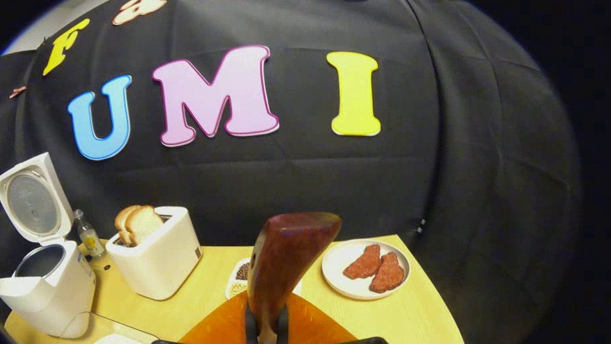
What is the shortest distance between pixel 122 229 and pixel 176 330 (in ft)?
0.830

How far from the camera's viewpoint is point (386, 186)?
2.240 ft

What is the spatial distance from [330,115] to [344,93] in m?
0.094

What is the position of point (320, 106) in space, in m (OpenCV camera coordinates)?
(0.048, -0.212, 0.590)

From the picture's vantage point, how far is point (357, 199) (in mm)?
675

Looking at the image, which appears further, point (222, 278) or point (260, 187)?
point (260, 187)

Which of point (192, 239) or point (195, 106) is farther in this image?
point (195, 106)

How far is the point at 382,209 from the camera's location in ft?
2.301

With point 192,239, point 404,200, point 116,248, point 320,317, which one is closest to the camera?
point 320,317

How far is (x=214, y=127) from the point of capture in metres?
0.557

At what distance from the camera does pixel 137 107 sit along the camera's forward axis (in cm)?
49.3

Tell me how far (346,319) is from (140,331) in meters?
0.393

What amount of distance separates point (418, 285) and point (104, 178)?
0.997 metres

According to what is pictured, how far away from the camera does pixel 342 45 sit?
1.838ft

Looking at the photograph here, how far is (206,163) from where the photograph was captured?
0.577 m

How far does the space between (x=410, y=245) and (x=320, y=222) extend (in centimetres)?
87.5

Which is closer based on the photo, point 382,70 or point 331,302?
point 331,302

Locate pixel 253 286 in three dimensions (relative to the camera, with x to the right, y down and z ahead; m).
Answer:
(-0.022, 0.059, 0.084)

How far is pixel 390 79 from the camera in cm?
60.7

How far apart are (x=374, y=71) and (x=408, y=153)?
1.038 ft

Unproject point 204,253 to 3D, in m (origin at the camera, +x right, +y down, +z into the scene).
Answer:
(-0.270, 0.250, 0.498)

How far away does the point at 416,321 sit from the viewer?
25.1 cm

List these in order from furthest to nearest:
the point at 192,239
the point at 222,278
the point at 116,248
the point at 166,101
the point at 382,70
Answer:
the point at 382,70
the point at 166,101
the point at 192,239
the point at 222,278
the point at 116,248
